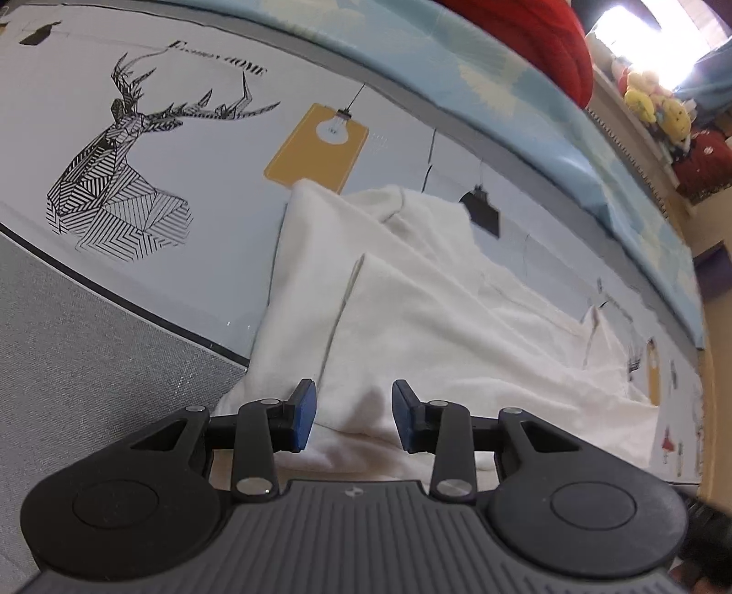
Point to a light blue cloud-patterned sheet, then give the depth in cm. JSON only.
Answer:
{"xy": [525, 95], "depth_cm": 44.7}

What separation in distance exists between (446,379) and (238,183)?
7.62 inches

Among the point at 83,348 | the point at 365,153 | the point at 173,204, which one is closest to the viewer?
the point at 83,348

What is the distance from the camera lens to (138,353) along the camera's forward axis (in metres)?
0.16

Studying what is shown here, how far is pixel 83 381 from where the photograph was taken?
140mm

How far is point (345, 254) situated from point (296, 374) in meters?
0.08

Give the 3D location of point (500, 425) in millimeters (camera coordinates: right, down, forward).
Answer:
(42, 34, 89)

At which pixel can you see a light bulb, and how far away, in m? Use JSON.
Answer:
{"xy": [332, 131], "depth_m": 0.274}

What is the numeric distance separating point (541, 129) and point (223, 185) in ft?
1.57

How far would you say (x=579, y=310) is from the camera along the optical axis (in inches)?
13.57

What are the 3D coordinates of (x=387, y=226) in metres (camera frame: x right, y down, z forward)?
(0.021, -0.054, 0.227)

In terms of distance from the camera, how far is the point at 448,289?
0.22 metres

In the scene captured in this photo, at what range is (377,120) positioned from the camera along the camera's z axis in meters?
0.30

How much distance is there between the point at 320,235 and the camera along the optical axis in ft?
0.65

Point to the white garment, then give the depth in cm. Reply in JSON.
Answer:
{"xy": [411, 297], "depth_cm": 20.4}

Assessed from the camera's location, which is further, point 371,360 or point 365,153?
point 365,153

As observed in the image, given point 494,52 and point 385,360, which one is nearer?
point 385,360

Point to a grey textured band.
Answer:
(82, 347)

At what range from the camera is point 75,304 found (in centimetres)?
15.0

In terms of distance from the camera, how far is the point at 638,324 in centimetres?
42.5

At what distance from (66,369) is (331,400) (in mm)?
155

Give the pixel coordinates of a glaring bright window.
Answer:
(649, 41)

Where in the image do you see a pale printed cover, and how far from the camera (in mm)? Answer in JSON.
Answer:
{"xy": [219, 151], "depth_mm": 222}
